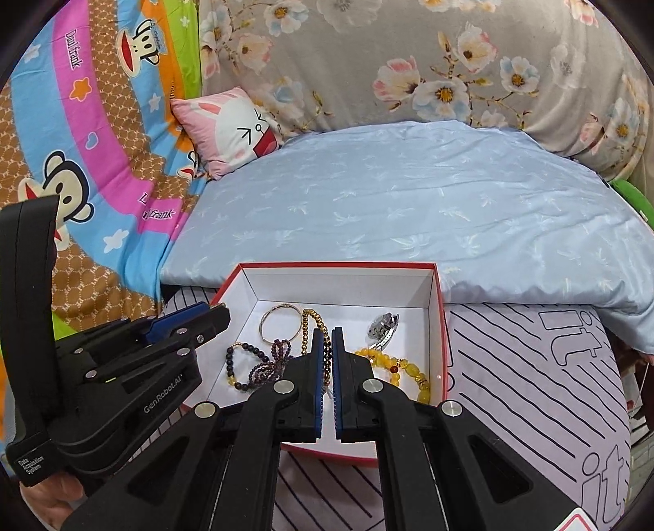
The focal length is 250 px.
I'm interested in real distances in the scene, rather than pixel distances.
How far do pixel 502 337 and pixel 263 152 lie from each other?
93.3 centimetres

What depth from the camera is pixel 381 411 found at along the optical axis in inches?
2.58

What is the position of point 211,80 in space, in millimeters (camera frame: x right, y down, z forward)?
(-463, -770, 699)

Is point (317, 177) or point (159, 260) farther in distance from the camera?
point (317, 177)

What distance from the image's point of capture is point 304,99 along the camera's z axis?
0.817 metres

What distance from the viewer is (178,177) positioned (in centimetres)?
58.8

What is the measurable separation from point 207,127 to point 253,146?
187mm

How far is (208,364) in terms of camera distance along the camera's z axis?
0.242 metres

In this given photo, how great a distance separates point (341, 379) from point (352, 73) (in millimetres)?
984

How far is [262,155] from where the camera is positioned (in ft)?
2.802

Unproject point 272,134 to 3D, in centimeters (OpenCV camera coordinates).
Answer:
(-22.6, -57.3, 90.5)

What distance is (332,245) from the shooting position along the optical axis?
0.347m

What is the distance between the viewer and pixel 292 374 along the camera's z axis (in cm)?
8.7

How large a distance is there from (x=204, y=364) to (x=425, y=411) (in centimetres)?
23.9

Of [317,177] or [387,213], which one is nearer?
[387,213]

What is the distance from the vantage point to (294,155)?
0.758 meters

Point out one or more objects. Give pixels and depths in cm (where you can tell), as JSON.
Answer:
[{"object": "thin gold bangle", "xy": [282, 305]}, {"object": "metal watch", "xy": [382, 326], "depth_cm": 25.3}, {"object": "gold bead necklace", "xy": [305, 322]}, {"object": "purple bead bracelet", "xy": [265, 367]}]

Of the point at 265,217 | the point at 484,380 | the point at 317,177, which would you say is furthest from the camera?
the point at 317,177
